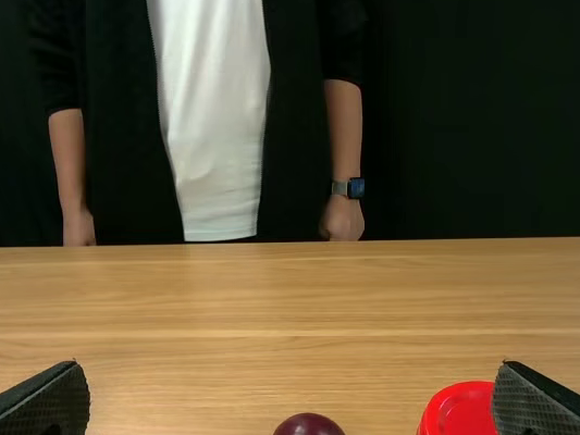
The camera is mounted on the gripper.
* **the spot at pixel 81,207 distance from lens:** 75.6 centimeters
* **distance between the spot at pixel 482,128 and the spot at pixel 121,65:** 64.6 centimeters
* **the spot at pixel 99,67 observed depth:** 63.4 centimeters
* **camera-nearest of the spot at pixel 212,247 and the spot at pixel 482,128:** the spot at pixel 212,247
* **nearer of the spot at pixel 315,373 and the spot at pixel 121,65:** the spot at pixel 315,373
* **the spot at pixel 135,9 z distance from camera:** 60.6 centimeters
